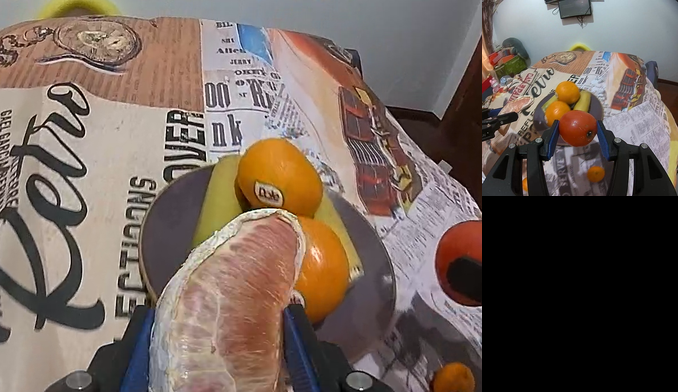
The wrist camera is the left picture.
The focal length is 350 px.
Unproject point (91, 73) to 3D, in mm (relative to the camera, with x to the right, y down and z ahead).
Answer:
(-177, -151, 380)

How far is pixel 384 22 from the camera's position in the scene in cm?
147.8

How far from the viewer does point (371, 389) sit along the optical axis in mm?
69

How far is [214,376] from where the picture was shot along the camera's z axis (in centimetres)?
8.6

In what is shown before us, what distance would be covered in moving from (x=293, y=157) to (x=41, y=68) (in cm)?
32.7

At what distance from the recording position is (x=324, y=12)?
135.4 centimetres

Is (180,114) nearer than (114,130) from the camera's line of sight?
No

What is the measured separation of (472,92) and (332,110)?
1.916 m

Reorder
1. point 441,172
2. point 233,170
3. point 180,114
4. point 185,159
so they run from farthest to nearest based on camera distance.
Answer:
point 441,172 → point 180,114 → point 185,159 → point 233,170

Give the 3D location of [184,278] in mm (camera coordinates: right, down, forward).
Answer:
(-18, 26, 109)

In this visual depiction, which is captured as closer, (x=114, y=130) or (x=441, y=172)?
(x=114, y=130)

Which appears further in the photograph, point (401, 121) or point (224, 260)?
point (401, 121)

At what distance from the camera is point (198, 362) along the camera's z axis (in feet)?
0.290

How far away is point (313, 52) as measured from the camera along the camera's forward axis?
1.808 ft

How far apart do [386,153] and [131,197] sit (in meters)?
0.326

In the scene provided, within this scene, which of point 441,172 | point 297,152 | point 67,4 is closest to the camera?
point 297,152

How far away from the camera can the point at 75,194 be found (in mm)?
264

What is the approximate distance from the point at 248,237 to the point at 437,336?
0.727 feet

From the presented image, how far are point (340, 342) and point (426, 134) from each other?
6.959 feet

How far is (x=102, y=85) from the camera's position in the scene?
376mm

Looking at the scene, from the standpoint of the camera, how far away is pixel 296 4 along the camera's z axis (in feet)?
4.238

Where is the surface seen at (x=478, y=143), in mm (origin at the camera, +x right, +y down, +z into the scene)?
(1439, -347, 1760)

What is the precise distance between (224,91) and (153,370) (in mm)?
393
